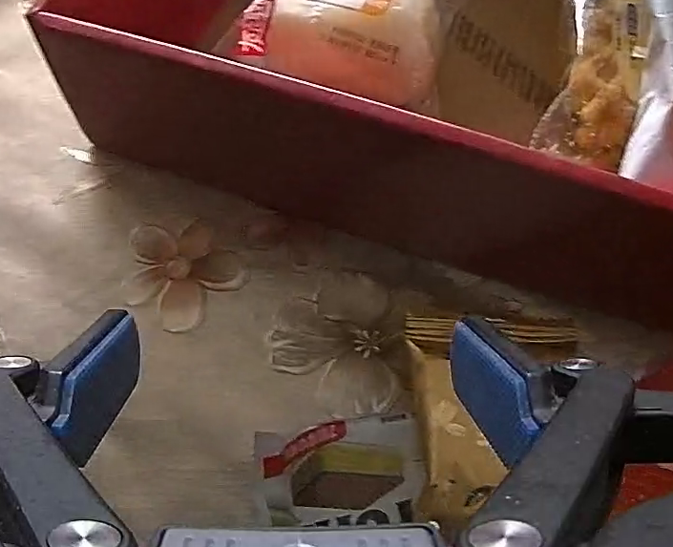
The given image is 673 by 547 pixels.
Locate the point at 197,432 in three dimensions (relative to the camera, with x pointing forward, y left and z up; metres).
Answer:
(0.206, 0.040, -0.048)

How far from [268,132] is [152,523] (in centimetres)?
11.8

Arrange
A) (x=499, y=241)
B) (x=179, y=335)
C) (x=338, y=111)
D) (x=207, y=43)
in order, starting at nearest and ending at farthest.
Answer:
(x=338, y=111) → (x=499, y=241) → (x=179, y=335) → (x=207, y=43)

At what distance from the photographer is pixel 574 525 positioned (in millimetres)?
66

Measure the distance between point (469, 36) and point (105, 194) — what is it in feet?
0.496

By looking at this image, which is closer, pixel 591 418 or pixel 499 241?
pixel 591 418

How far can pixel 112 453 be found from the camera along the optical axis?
20.3 cm

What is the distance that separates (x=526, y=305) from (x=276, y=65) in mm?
108

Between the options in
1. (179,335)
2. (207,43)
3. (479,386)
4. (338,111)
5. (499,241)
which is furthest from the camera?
(207,43)

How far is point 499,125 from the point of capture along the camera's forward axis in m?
0.248

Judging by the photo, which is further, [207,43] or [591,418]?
[207,43]

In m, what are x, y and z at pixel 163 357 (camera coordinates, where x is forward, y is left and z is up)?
(0.216, 0.053, -0.027)

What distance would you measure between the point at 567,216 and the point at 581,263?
0.023 metres

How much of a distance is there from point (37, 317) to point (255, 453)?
0.086 m

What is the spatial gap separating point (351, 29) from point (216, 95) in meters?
0.047

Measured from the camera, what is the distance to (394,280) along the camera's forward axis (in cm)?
22.5

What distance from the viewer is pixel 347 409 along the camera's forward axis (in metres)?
0.208

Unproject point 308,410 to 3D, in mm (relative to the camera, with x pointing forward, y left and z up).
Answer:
(208, 8, -40)

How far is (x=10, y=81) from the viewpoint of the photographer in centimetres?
26.7

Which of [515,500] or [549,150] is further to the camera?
[549,150]

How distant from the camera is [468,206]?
189 millimetres

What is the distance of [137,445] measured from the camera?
0.204m

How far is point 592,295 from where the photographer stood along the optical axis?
207 mm
